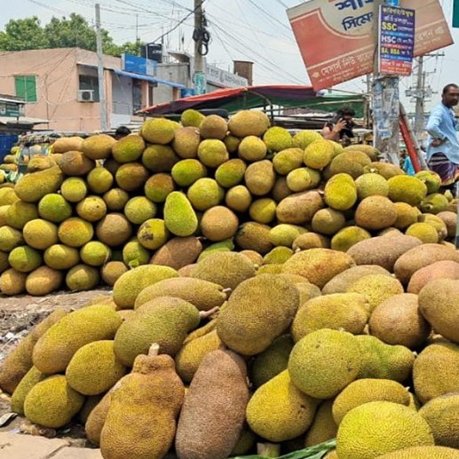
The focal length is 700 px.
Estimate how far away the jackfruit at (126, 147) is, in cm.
667.8
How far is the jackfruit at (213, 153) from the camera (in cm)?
642.6
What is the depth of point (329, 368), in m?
2.828
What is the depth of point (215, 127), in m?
6.543
